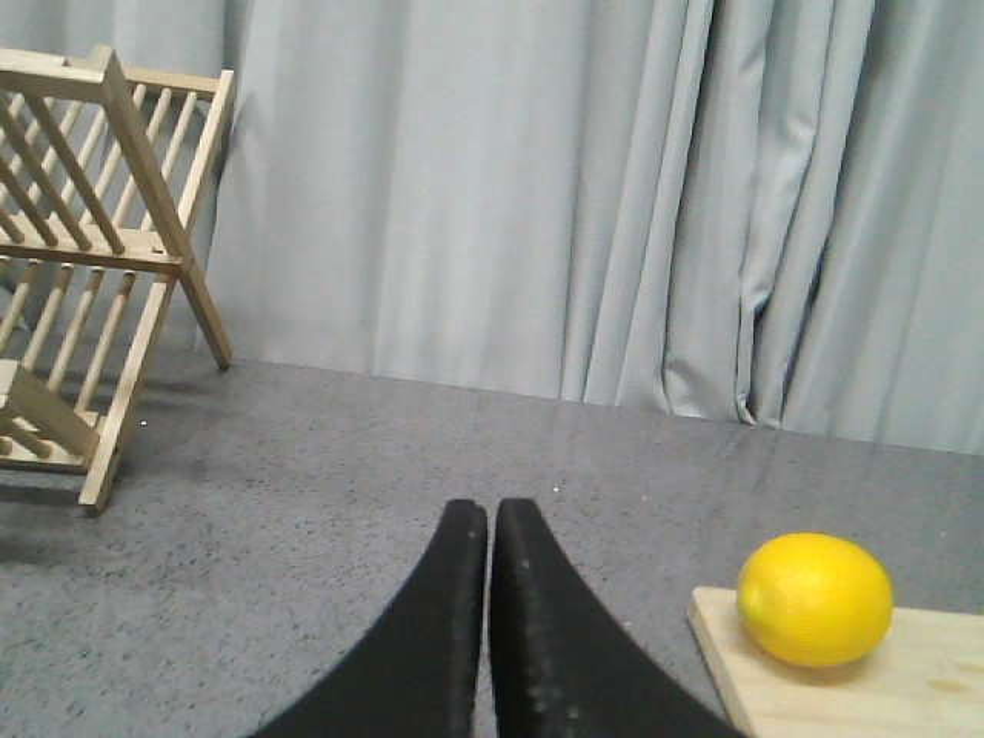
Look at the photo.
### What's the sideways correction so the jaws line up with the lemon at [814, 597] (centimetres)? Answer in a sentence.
The horizontal offset in the image from the tool tip to the lemon at [814, 597] is 16.3 cm to the right.

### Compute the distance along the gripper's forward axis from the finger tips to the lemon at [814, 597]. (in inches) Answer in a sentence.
Ignoring sideways offset, the lemon at [814, 597] is ahead of the fingertips along the approach axis by 8.3 in.

